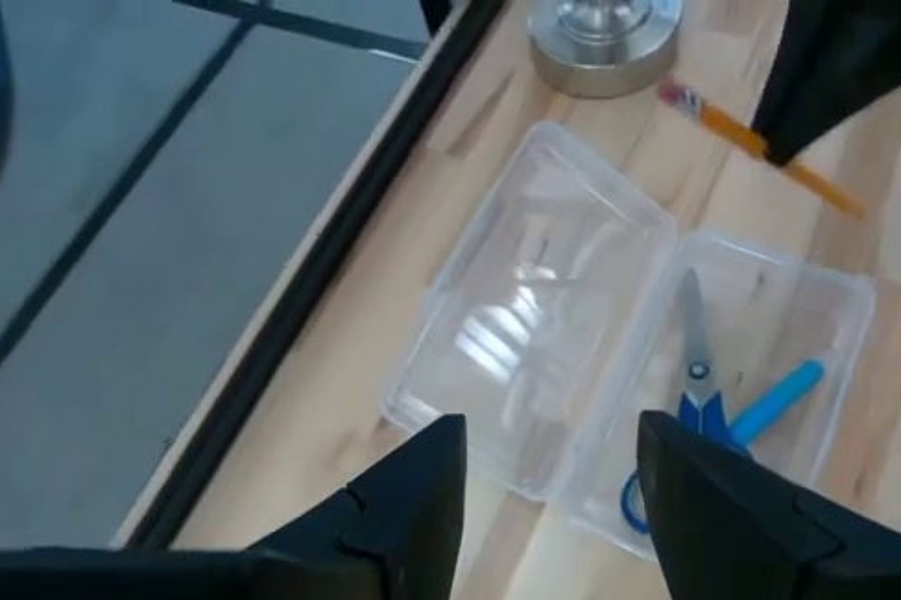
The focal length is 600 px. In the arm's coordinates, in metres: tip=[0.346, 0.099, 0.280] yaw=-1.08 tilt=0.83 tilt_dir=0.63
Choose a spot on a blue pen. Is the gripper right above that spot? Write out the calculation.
Blue pen: at (774, 399)
Where the gripper would land: (592, 580)
Gap right in the image ≈ 0.120 m
Gap up in the image ≈ 0.099 m
Image right, in the arm's axes = (cos(yaw), sin(yaw)) = (cos(-1.08), sin(-1.08)) = (0.471, -0.882)
Image up, in the arm's axes = (-sin(yaw), cos(yaw)) = (0.882, 0.471)
Move = gap right × image right + gap up × image up = 0.120 × (0.471, -0.882) + 0.099 × (0.882, 0.471) = (0.144, -0.059) m
Goal = tip + move = (0.346, 0.099) + (0.144, -0.059) = (0.490, 0.040) m
Length of the move = √(0.144² + (-0.059)²) = 0.156 m
Lined up (within 0.02 m)? 0.156 ≥ 0.02, so no
